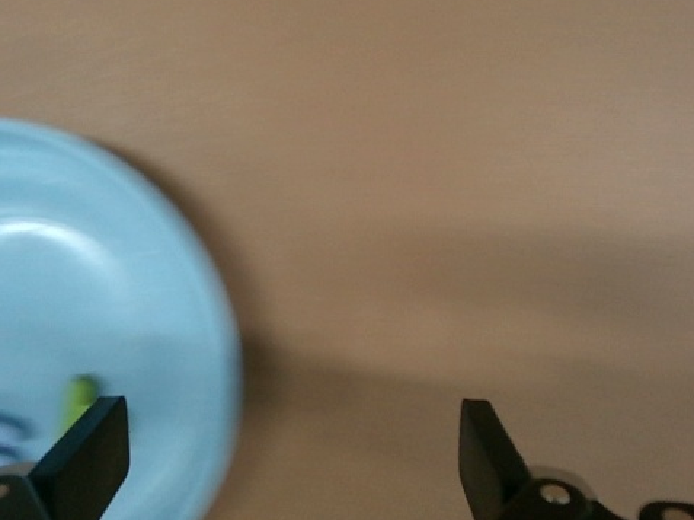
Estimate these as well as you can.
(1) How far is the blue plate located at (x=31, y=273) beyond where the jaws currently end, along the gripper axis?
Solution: Roughly 76mm ahead of the tips.
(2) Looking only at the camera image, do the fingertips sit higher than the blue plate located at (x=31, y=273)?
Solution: No.
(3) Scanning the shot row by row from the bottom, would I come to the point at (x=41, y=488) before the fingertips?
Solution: Yes.
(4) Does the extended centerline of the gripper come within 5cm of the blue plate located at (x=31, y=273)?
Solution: No
